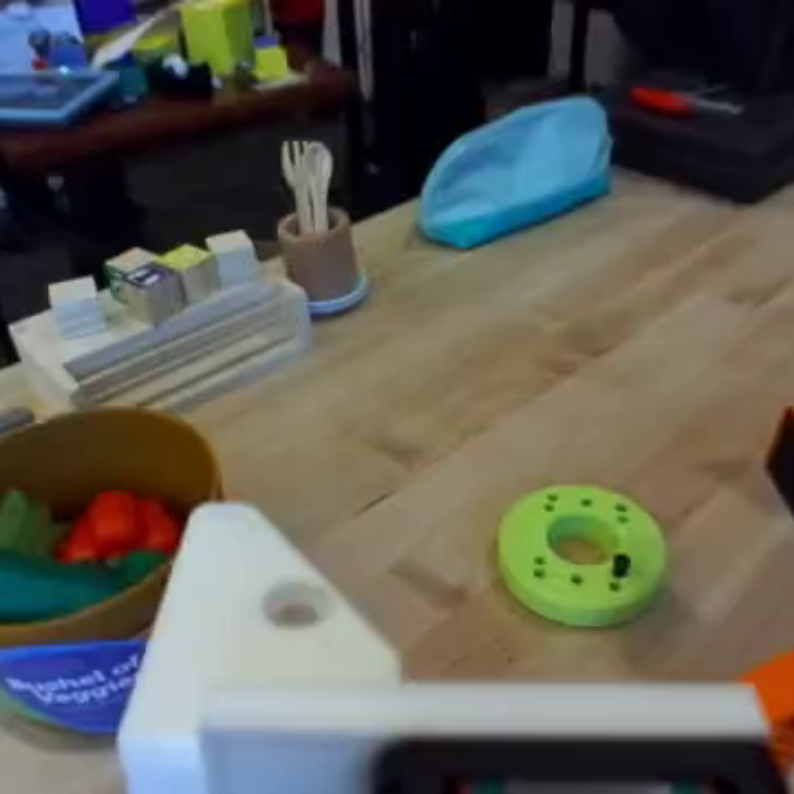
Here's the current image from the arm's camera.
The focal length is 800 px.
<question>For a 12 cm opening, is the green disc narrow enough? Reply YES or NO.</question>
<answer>YES</answer>
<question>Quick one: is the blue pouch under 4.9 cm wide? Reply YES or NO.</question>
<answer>NO</answer>
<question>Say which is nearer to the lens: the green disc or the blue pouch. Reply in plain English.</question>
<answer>In this photo, of the green disc and the blue pouch, the one closer to the camera is the green disc.</answer>
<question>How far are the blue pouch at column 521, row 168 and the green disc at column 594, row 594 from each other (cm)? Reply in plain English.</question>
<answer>The green disc at column 594, row 594 lies at a distance from the blue pouch at column 521, row 168 of about 47.3 cm.</answer>
